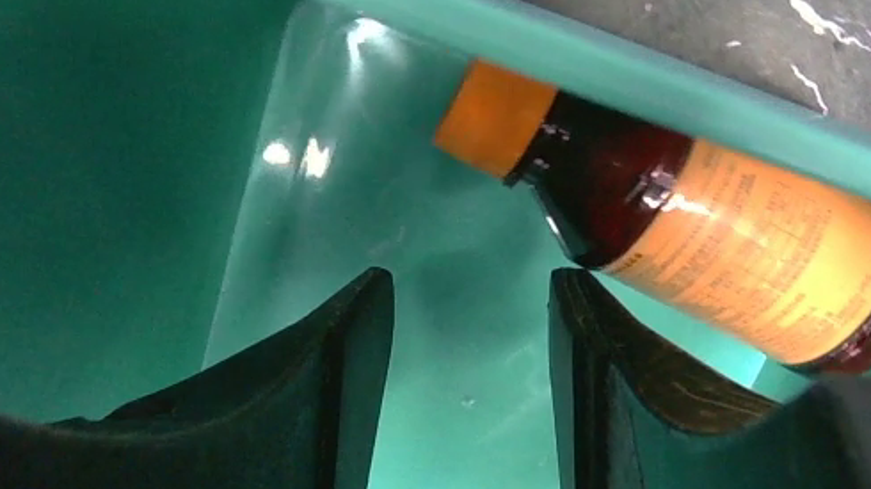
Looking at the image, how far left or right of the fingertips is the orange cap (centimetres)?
About 0.7 cm right, I think.
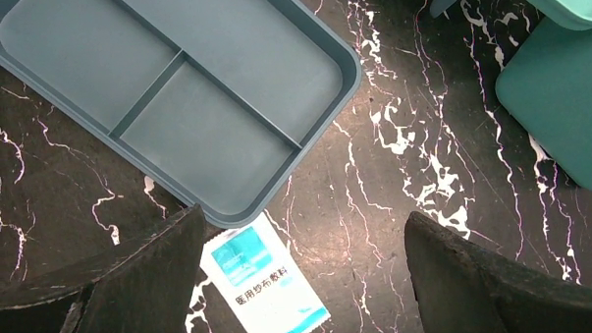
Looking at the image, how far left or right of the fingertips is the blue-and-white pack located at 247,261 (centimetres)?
About 4.2 cm left, I think.
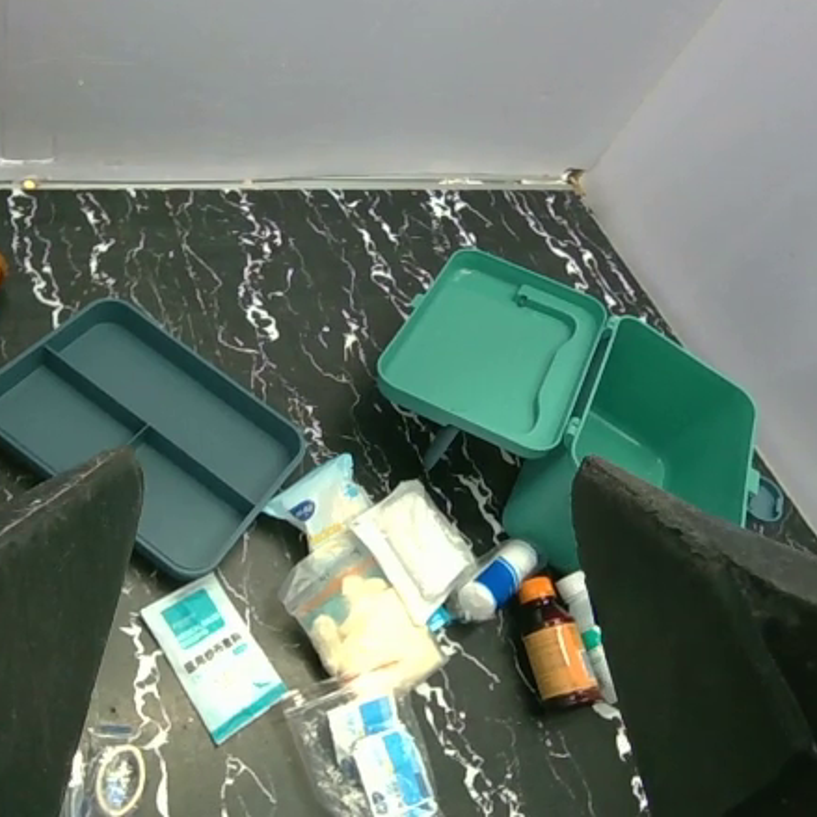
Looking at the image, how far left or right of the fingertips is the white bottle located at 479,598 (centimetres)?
About 9.1 cm right, I think.
